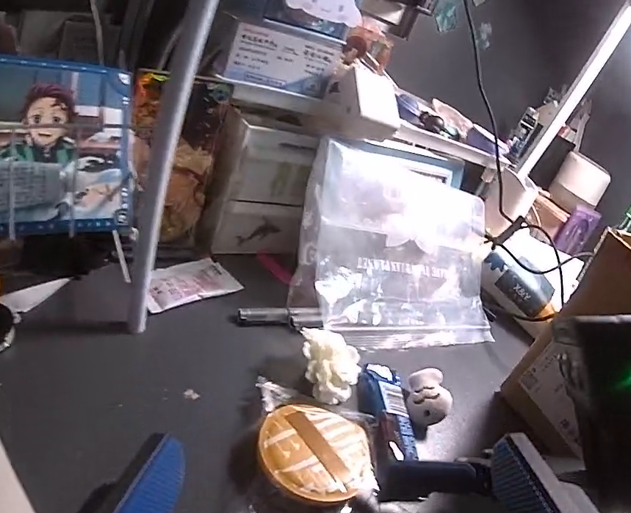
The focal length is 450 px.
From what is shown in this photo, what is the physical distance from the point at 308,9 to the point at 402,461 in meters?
0.336

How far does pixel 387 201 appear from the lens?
397 millimetres

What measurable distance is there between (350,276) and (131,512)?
30.3cm

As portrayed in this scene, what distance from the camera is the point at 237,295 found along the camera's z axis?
37.0 cm

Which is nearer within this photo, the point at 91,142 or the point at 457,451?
the point at 91,142

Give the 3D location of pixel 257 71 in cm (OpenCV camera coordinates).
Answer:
(-4.8, -15.2, 34.5)

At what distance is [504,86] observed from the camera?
0.664 m

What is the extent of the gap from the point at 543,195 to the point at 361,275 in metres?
0.507

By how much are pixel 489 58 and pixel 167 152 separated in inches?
22.84

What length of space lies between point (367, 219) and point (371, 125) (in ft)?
0.264

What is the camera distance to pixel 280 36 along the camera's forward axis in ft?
1.103

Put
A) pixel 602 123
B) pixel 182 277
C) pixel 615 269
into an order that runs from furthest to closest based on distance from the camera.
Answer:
1. pixel 602 123
2. pixel 182 277
3. pixel 615 269

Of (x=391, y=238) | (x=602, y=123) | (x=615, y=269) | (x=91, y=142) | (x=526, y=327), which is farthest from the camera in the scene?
(x=602, y=123)

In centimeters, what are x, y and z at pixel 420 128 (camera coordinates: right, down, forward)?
(10.5, -13.3, 44.1)

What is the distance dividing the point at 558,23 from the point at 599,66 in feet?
0.691

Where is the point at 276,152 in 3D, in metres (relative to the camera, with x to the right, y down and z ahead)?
(-0.033, -0.088, 0.374)

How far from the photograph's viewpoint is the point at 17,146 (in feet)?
0.713

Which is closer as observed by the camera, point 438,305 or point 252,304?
point 252,304

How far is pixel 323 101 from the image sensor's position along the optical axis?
1.227 feet

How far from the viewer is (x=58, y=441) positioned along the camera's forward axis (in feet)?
0.673

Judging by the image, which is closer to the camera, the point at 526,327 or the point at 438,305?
the point at 438,305

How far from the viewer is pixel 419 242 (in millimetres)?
422

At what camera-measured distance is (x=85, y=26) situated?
0.357 m
